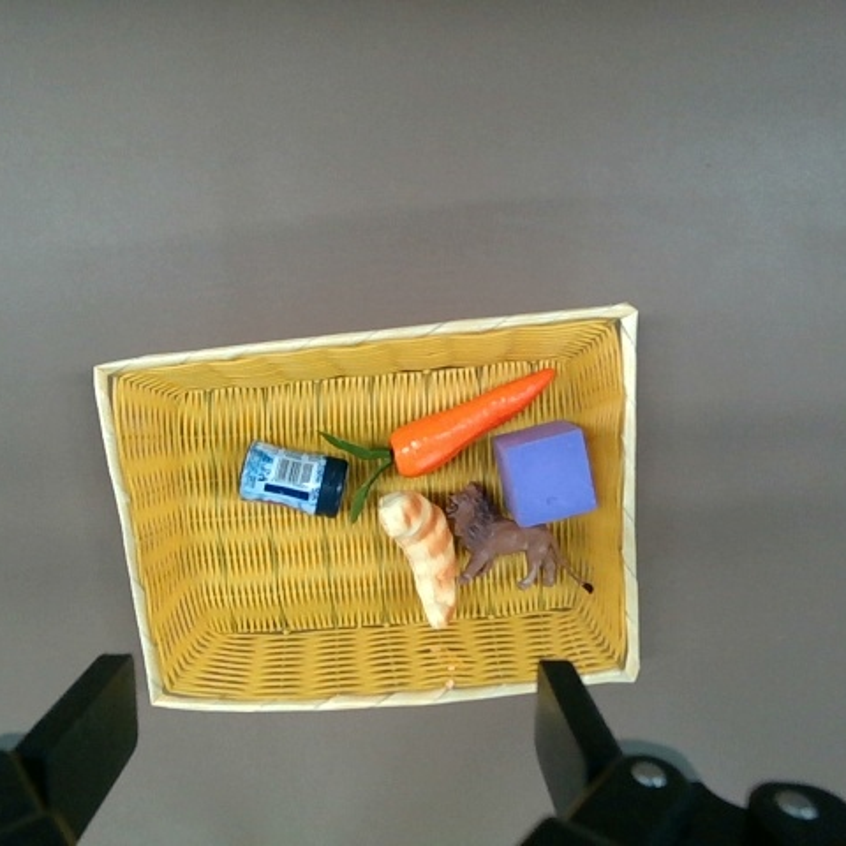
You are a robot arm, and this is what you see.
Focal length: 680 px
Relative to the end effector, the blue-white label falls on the left.
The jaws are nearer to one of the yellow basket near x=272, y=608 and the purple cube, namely the purple cube.
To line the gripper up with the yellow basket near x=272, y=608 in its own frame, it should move 3 inches to the left and 6 inches down.
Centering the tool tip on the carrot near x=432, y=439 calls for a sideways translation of 2 inches to the right.
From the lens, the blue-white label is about 20 inches away.
